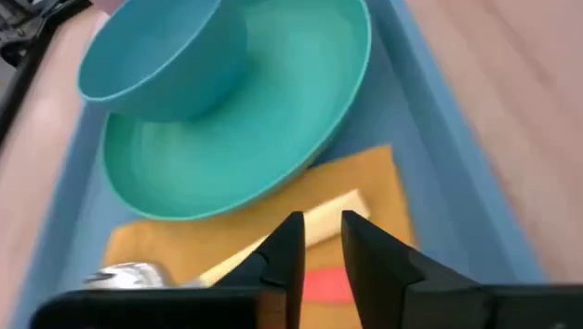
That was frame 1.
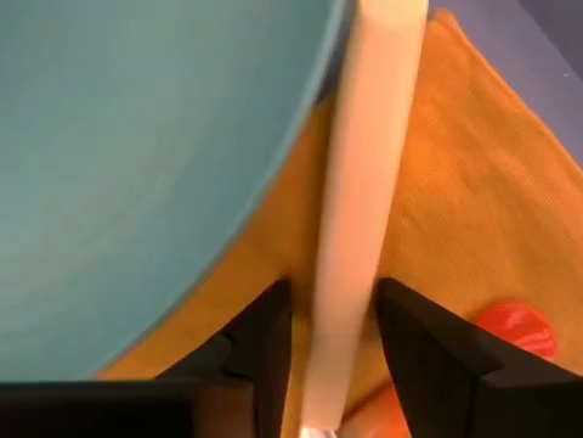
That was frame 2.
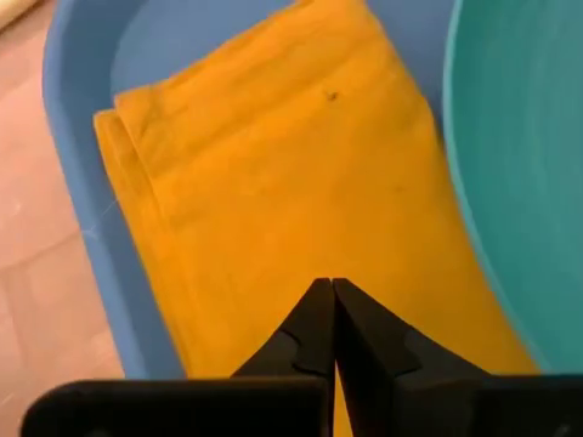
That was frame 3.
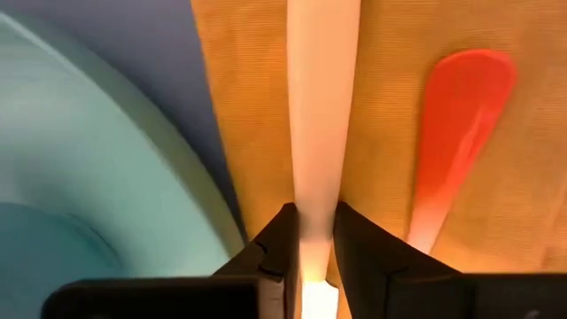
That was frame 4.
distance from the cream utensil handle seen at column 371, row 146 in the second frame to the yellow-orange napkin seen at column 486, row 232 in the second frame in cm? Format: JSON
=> {"answer_cm": 4.0}
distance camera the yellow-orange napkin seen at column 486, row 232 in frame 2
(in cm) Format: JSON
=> {"answer_cm": 10.3}
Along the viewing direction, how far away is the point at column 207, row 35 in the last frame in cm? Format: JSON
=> {"answer_cm": 9.6}
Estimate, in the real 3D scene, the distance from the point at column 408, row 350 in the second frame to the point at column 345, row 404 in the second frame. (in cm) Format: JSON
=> {"answer_cm": 3.5}
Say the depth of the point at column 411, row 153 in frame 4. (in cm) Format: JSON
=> {"answer_cm": 9.2}
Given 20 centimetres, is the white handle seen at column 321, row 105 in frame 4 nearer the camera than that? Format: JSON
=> {"answer": true}
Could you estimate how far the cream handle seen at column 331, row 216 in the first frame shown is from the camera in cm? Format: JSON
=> {"answer_cm": 17.9}
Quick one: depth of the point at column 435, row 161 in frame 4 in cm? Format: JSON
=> {"answer_cm": 8.9}
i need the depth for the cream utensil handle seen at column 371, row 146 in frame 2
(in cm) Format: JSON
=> {"answer_cm": 9.1}
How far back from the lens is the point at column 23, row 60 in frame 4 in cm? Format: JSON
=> {"answer_cm": 11.8}
